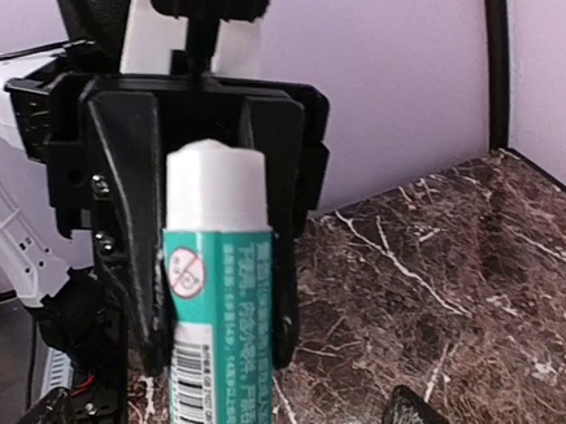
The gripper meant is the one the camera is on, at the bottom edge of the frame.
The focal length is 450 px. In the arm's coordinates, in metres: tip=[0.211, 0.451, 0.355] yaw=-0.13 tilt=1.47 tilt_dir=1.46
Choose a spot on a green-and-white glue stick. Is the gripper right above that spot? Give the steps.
Green-and-white glue stick: pixel (218, 232)
Where the gripper would land: (229, 413)
Error right in the picture ~ 0.008 m (measured in the arm's xy plane; from this camera angle, the point appears left of the landing spot)
Error up in the picture ~ 0.014 m
Picture right, in the arm's axes = (cos(yaw), sin(yaw)) = (cos(-0.13), sin(-0.13)) = (0.992, -0.130)
Picture up, in the arm's axes = (-sin(yaw), cos(yaw)) = (0.130, 0.992)
Move = error right * picture right + error up * picture up = 0.008 * (0.992, -0.130) + 0.014 * (0.130, 0.992) = (0.010, 0.013) m
Goal = tip + move = (0.211, 0.451) + (0.010, 0.013) = (0.221, 0.464) m
Distance to move = sqrt(0.010**2 + 0.013**2) = 0.016 m
Lined up (within 0.02 m)? 0.016 < 0.02, so yes
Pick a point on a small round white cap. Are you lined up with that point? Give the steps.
Small round white cap: pixel (216, 189)
Where the gripper would land: (229, 413)
Error right in the picture ~ 0.009 m (measured in the arm's xy plane; from this camera angle, the point appears left of the landing spot)
Error up in the picture ~ 0.020 m
Picture right, in the arm's axes = (cos(yaw), sin(yaw)) = (cos(-0.13), sin(-0.13)) = (0.992, -0.130)
Picture up, in the arm's axes = (-sin(yaw), cos(yaw)) = (0.130, 0.992)
Move = error right * picture right + error up * picture up = 0.009 * (0.992, -0.130) + 0.020 * (0.130, 0.992) = (0.012, 0.019) m
Goal = tip + move = (0.211, 0.451) + (0.012, 0.019) = (0.223, 0.470) m
Distance to move = sqrt(0.012**2 + 0.019**2) = 0.022 m
Lined up (within 0.02 m)? 0.022 >= 0.02, so no
